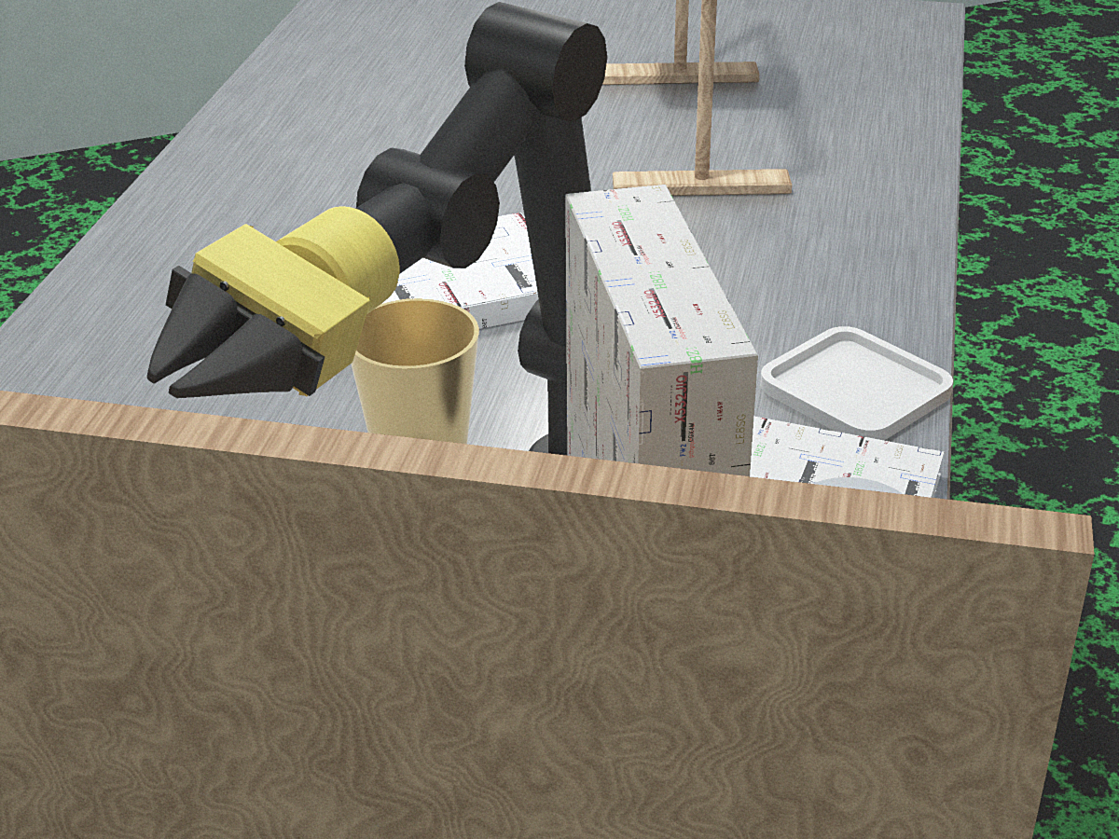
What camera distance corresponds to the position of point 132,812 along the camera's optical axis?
2.289ft

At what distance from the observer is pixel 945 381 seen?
1.251 m

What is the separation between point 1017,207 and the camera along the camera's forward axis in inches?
129.53

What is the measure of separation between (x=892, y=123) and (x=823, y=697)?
1.156 m

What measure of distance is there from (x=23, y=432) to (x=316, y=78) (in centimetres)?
121.5

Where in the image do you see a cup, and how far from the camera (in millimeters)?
(417, 389), 1106 millimeters

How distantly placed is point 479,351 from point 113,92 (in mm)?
2441

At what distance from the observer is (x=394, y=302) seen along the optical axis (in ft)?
3.817

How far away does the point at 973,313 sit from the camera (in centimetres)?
296.3

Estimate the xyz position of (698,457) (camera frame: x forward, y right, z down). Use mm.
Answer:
(813, 67, 18)

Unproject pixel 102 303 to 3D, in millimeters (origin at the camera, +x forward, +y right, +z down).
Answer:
(1378, -372, -95)

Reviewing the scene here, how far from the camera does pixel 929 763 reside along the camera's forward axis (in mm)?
592

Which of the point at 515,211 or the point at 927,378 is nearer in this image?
the point at 927,378

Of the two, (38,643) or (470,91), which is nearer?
(38,643)

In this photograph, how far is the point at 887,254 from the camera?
1.435 metres

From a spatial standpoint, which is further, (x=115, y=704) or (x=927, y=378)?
(x=927, y=378)

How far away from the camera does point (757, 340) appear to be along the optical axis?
1322 millimetres

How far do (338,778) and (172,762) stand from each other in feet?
0.228
